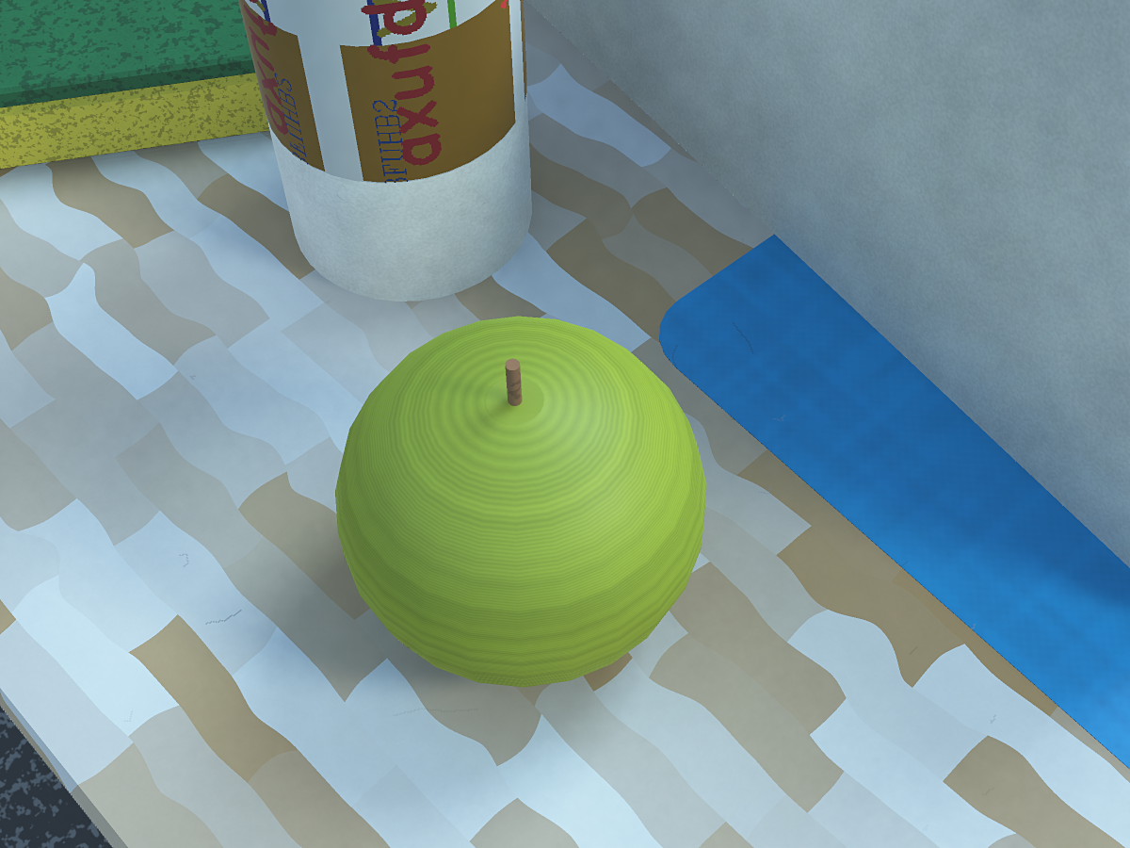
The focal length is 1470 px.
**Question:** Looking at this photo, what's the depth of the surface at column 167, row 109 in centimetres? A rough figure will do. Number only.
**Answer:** 37

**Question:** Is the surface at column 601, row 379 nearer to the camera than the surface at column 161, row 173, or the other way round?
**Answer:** surface at column 601, row 379

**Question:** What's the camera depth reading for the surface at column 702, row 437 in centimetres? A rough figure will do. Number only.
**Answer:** 33

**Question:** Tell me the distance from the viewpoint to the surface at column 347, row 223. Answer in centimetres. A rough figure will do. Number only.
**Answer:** 33

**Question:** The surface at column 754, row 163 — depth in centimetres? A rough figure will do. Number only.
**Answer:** 35

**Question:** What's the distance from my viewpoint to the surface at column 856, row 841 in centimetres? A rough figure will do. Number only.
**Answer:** 27

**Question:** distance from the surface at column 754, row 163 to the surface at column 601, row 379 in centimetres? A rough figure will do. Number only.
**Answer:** 12

